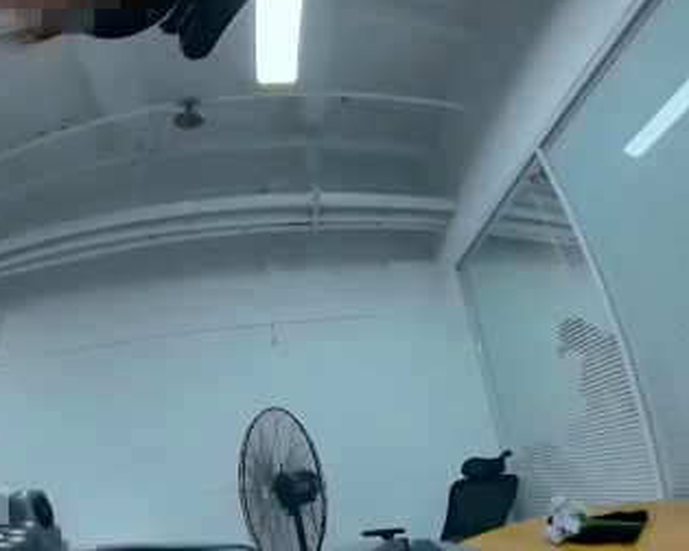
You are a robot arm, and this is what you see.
Quick one: the spot at (681, 442) or the spot at (248, 359), which is farther out from the camera?
[1] the spot at (248, 359)
[2] the spot at (681, 442)
1
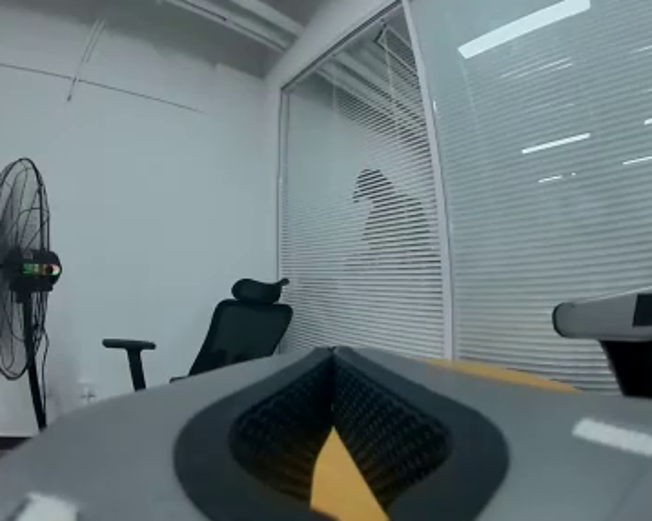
Quick one: the spot at (244, 106) or the spot at (161, 157), which is farther out from the camera?
[1] the spot at (244, 106)
[2] the spot at (161, 157)
1
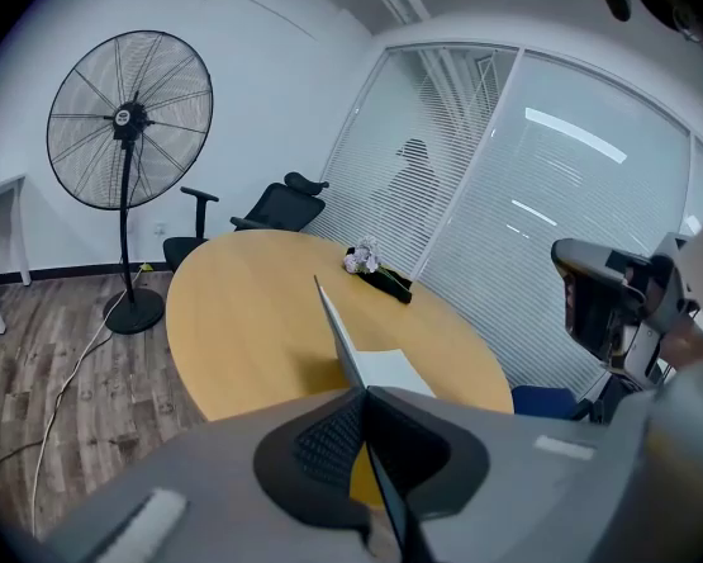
Quick one: the spot at (303, 217) or the spot at (329, 187), which is farther out from the camera?
[1] the spot at (329, 187)
[2] the spot at (303, 217)
1
